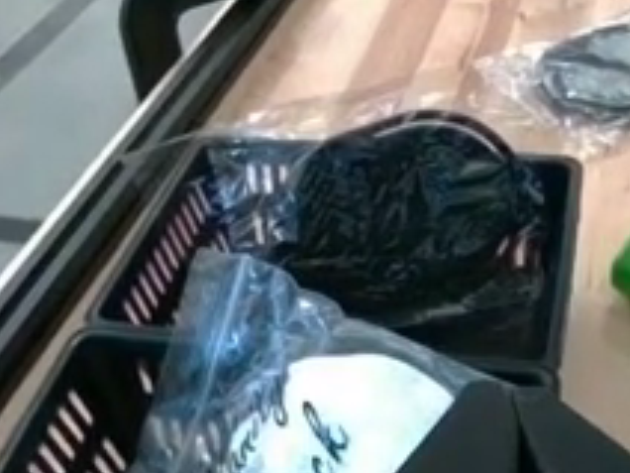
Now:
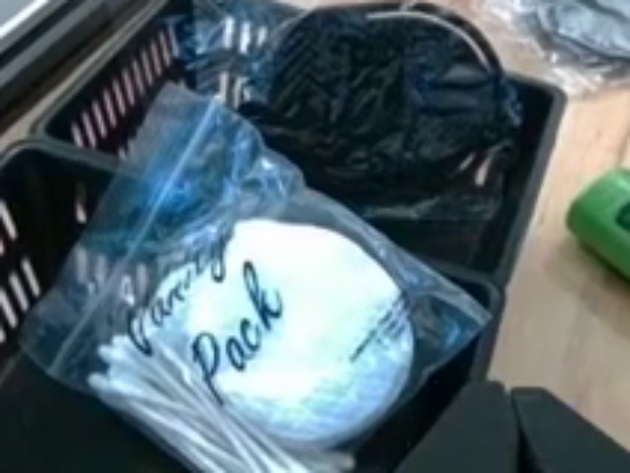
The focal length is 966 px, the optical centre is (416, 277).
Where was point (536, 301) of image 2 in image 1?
[597, 372]
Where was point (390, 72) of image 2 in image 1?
[407, 183]
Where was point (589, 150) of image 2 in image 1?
[622, 205]
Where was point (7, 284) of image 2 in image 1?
[93, 467]
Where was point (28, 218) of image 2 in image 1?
[100, 400]
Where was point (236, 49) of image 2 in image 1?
[262, 192]
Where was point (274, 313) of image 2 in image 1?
[341, 446]
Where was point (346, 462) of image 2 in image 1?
out of view
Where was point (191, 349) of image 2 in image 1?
out of view
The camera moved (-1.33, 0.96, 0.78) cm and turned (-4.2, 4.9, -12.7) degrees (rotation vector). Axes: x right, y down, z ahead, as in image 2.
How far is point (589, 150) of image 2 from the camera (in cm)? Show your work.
In image 1: (622, 205)
Lens distortion: small
Without the rotation = (622, 205) rotated by (4.2, -4.9, 12.7) degrees = (557, 173)
Shift in x = 557 - 589 = -32 px
Pixels from centre = 557 - 416 = 141 px
Depth = (focal length * move right - pixels from centre * move ahead) / shift = (966 * (-1.33) - 141 * 0.78) / (-32) = (-1284.78 - 109.98) / (-32) = -1394.76 / (-32) = 43.6 cm
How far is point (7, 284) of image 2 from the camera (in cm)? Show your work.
In image 1: (93, 467)
Lens distortion: small
Without the rotation = (93, 467) rotated by (4.2, -4.9, 12.7) degrees = (-25, 314)
Shift in x = -25 - 7 = -32 px
Pixels from centre = -25 - 416 = -441 px
Depth = (focal length * move right - pixels from centre * move ahead) / shift = (966 * (-1.33) - (-441) * 0.78) / (-32) = (-1284.78 - (-343.98)) / (-32) = -940.8 / (-32) = 29.4 cm
